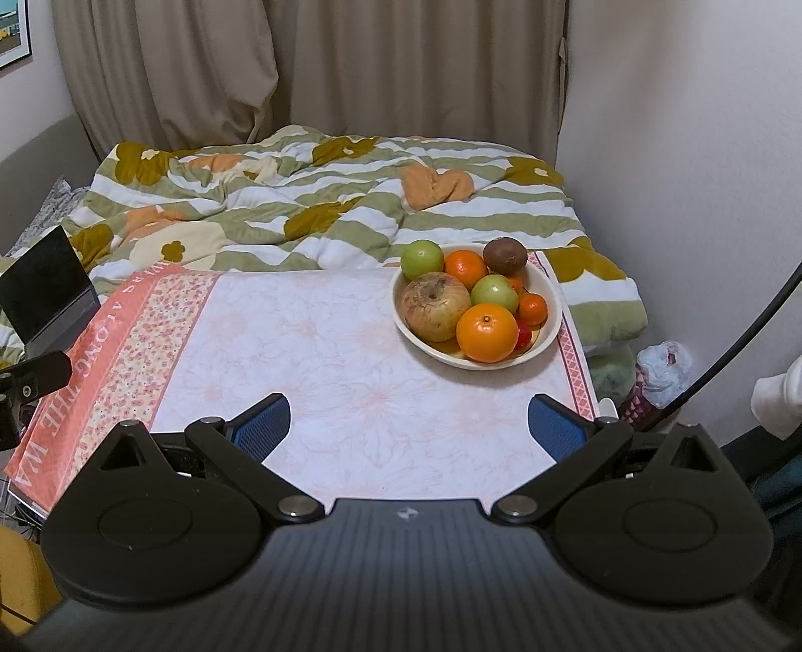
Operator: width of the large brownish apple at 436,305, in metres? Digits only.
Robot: 0.068
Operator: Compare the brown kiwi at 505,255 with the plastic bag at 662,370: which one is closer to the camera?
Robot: brown kiwi
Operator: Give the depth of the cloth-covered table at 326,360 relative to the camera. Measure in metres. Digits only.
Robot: 0.399
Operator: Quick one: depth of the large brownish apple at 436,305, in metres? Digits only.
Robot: 0.371
